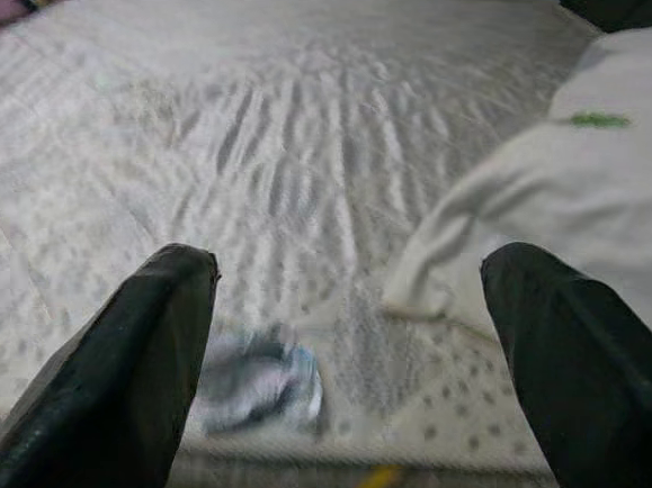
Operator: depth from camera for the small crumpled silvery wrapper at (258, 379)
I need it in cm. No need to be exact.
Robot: 29 cm
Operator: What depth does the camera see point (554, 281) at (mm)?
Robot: 79 mm
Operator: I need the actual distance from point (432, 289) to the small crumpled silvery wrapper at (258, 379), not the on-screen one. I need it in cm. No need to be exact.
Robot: 15 cm
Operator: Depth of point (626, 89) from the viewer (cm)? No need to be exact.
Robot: 39 cm
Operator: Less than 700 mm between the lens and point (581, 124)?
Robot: yes
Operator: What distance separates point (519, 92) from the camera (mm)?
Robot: 757 mm
